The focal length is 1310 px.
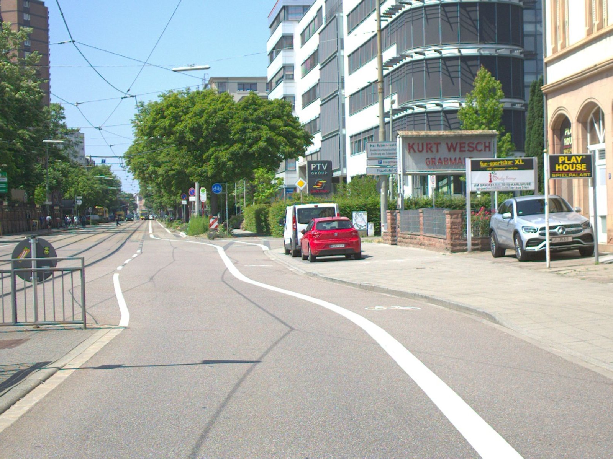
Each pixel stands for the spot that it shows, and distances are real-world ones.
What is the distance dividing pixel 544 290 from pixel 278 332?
7786 mm

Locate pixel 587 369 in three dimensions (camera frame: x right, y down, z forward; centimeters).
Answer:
(275, 136, 1286)

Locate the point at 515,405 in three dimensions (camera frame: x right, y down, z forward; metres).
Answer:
(1.63, 1.37, 10.28)

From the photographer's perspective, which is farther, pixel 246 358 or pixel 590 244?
pixel 590 244

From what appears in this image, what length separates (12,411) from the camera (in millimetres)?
9823

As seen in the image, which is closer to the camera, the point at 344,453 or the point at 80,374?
the point at 344,453

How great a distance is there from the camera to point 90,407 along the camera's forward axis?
10.1 meters

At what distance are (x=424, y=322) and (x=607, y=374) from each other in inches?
239

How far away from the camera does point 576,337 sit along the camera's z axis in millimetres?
15973

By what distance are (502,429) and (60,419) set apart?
3204mm

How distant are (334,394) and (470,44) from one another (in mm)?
66626

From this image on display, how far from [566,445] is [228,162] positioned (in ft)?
229

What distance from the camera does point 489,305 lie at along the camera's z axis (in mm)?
20365

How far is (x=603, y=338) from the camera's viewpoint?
50.8 ft

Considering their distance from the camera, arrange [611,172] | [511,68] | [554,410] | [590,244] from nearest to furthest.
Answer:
[554,410] → [590,244] → [611,172] → [511,68]

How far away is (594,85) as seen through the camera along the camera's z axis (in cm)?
3637

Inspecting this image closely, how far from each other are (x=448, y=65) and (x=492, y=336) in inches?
2415

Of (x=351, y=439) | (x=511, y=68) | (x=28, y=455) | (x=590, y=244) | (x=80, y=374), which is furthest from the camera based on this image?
(x=511, y=68)

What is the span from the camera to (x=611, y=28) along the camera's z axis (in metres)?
34.8

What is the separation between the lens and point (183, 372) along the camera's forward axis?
40.8 ft

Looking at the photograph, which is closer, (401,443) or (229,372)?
(401,443)

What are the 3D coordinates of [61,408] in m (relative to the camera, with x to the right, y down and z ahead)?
(-1.88, 1.37, 10.04)

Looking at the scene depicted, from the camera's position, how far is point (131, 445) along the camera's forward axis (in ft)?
28.0
